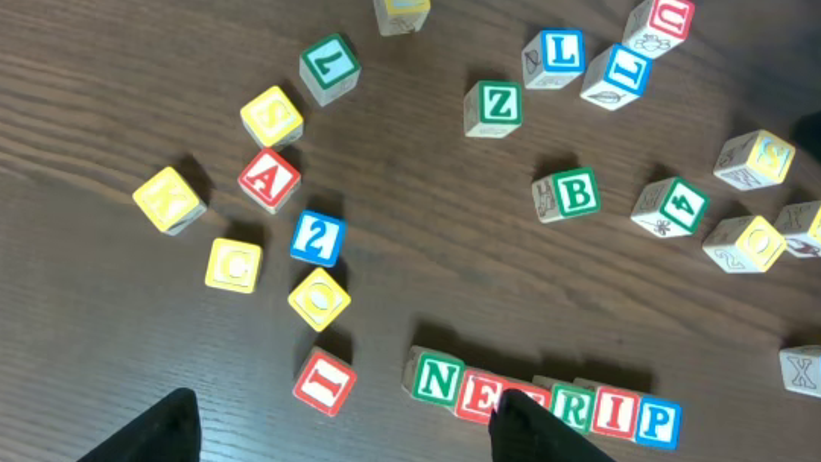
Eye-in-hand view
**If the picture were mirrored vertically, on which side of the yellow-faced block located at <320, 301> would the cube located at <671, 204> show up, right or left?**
right

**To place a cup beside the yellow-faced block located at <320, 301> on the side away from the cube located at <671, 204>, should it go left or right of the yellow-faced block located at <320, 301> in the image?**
left

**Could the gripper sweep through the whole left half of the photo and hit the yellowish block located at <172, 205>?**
yes

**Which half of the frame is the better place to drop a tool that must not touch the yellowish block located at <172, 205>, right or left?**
right

